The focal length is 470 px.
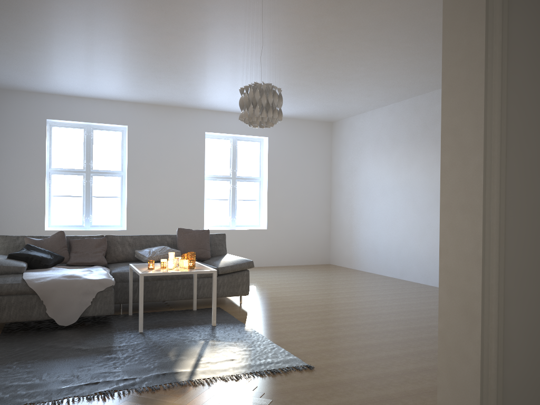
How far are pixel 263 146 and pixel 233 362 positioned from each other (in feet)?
20.0

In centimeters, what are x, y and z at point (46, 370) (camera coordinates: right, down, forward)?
(-143, 103, 299)

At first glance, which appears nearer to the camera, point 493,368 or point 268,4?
point 493,368

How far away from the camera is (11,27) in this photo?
4.52 m

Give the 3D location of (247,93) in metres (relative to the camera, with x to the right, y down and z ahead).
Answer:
(-0.18, -0.93, 3.74)

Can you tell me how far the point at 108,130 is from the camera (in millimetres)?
7764

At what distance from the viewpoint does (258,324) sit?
14.1 ft

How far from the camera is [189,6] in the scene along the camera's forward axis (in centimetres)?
400

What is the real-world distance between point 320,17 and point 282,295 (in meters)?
3.21

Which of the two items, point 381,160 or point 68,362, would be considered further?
point 381,160

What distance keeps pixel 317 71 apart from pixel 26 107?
14.6 feet

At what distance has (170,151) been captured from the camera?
795cm

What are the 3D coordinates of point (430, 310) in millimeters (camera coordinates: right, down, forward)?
(1714, 1078, 4992)

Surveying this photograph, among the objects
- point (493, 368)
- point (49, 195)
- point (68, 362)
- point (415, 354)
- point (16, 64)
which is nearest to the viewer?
point (493, 368)

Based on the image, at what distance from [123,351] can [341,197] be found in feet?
20.0

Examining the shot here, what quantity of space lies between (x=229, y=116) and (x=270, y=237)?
233 centimetres

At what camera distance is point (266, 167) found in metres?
8.73

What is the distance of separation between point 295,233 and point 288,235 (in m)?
0.15

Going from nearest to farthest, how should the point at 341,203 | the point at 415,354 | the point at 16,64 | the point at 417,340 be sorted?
the point at 415,354 → the point at 417,340 → the point at 16,64 → the point at 341,203

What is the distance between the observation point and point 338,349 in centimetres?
355

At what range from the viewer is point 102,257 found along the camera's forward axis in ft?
16.7

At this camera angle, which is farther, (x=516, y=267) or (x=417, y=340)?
(x=417, y=340)

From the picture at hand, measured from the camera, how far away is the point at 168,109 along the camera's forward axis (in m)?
7.94
